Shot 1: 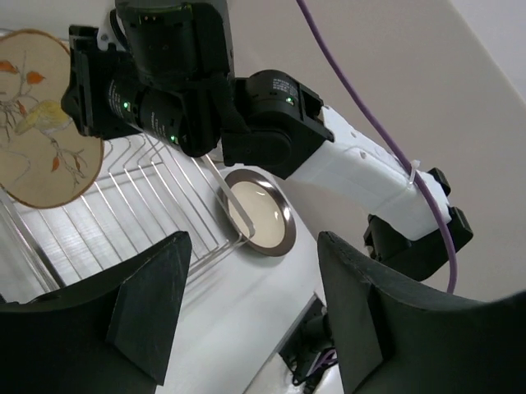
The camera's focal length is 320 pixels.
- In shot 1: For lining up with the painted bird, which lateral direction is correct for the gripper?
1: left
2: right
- 1
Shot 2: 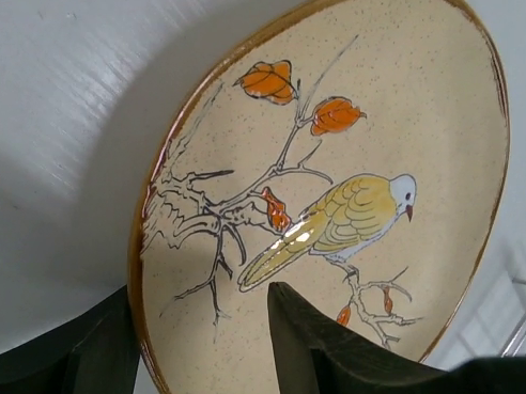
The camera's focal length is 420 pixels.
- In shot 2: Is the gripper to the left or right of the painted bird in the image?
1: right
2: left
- 2
